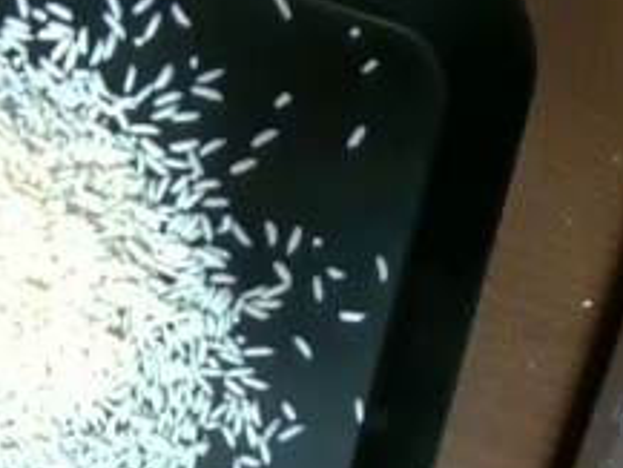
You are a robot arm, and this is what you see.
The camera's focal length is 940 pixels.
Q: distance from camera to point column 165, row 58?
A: Roughly 0.228 m.
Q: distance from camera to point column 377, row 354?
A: Roughly 0.232 m.
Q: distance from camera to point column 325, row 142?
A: Roughly 0.231 m.
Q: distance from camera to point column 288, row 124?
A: Roughly 0.230 m.
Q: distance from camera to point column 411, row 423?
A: Roughly 0.218 m.
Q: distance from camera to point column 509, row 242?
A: Roughly 0.238 m.
